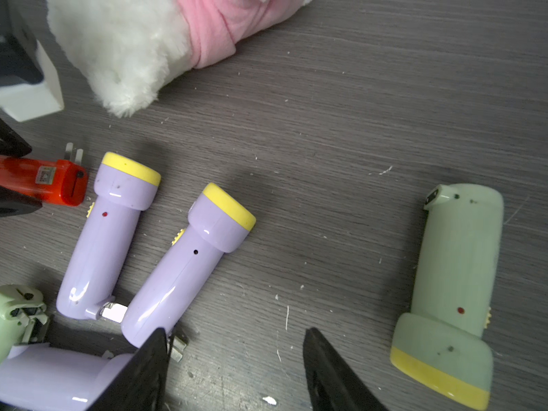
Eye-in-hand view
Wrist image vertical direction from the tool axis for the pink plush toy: Up.
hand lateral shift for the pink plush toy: Left 6.9 cm.
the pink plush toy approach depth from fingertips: 10.9 cm.
